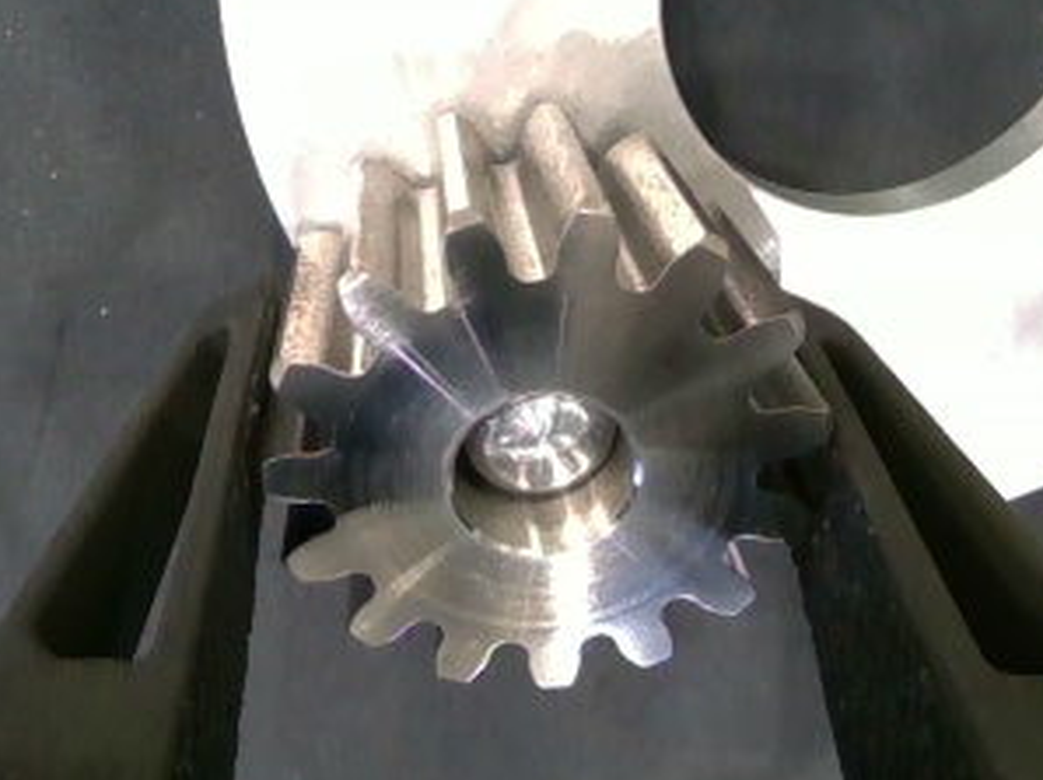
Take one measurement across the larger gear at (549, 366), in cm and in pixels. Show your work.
True span ≈ 5.6 cm
Endpoints: (536, 680), (560, 113)
Span in the image = √((560 - 536)² + (680 - 113)²) = 568 px
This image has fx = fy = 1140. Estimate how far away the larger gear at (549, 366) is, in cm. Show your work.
Distance = focal length × true span / span in the image = 1140 × 5.6 / 568 = 11.2 cm
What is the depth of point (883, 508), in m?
0.090
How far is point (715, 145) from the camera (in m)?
0.129
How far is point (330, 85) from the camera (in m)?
0.119
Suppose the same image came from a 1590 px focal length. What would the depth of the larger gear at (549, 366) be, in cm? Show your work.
Distance = focal length × true span / span in the image = 1590 × 5.6 / 568 = 15.7 cm
